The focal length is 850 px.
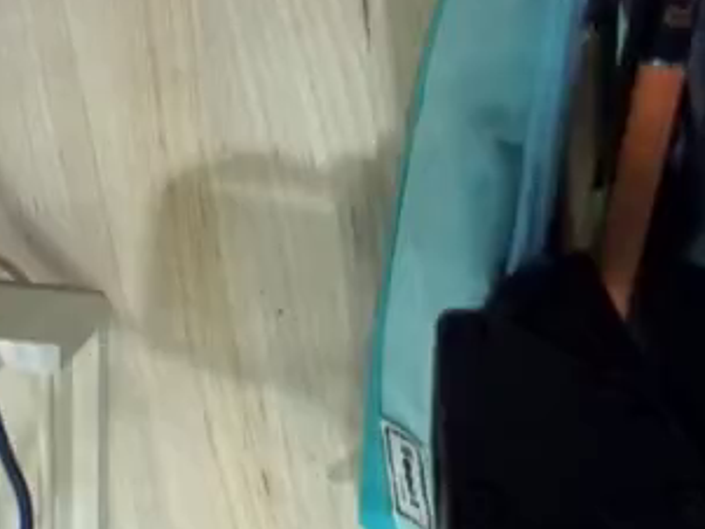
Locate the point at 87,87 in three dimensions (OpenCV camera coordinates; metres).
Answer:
(-0.083, -0.056, 0.273)

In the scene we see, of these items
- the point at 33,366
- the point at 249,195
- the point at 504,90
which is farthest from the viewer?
the point at 249,195

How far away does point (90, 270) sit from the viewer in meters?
0.292

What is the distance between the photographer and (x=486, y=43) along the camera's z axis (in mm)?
206

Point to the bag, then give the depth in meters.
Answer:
(486,157), 0.202 meters

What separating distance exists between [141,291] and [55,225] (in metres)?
0.035

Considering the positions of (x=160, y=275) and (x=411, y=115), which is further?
(x=160, y=275)

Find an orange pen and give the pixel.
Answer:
(638, 169)

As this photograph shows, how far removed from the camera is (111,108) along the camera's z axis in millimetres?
274

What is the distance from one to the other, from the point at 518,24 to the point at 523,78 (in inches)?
0.55

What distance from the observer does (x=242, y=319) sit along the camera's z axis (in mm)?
295

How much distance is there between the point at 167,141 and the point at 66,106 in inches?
1.29

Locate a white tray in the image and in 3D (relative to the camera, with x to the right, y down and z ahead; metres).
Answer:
(31, 396), at (-0.096, 0.040, 0.270)

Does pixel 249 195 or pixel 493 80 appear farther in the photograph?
pixel 249 195

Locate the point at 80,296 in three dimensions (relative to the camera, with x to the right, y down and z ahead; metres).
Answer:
(-0.089, 0.010, 0.291)

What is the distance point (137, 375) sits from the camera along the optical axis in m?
0.304

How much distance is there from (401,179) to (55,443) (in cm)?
14.6

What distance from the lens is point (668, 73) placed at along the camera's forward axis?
18.7cm

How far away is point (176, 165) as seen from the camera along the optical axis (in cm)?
27.9

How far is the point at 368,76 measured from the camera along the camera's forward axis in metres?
0.266
